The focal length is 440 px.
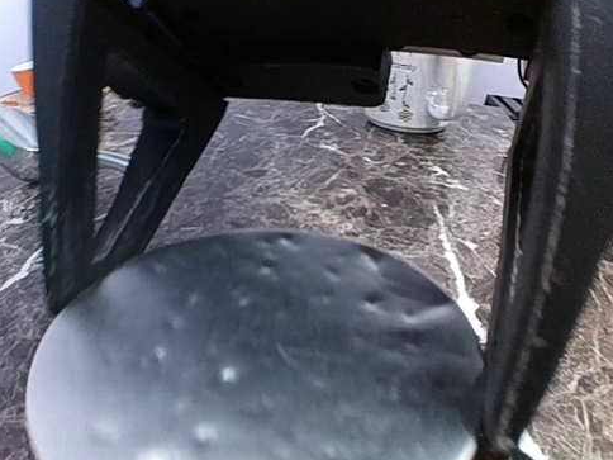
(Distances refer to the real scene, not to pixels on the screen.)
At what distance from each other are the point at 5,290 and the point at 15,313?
21 millimetres

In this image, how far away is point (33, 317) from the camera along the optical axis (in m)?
0.161

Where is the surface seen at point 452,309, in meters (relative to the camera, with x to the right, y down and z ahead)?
(0.028, 0.015, 0.078)

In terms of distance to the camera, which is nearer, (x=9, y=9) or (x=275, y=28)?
(x=275, y=28)

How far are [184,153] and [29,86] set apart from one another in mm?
525

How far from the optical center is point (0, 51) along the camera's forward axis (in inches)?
20.98

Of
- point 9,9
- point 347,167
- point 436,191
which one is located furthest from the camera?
point 9,9

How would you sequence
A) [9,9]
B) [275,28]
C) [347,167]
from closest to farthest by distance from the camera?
[275,28] < [347,167] < [9,9]

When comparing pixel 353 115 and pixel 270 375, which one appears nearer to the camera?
pixel 270 375

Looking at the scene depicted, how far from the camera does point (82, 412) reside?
0.185 ft

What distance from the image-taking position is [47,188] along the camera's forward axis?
2.94 inches

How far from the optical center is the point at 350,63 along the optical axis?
99 millimetres

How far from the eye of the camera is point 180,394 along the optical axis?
6.1 cm

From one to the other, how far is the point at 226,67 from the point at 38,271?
0.151 meters

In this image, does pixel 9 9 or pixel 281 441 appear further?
pixel 9 9

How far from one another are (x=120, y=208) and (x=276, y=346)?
55mm

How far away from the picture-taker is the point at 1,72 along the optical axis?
0.547 metres

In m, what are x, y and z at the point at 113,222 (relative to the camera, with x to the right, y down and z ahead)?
(-0.046, -0.002, 0.097)

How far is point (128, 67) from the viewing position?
0.295 ft

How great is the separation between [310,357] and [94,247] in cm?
5.3

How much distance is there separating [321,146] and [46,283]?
11.32 inches

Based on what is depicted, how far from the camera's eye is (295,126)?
1.273 feet

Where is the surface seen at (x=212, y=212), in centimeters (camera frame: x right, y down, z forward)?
(-5.5, -1.0, 24.8)
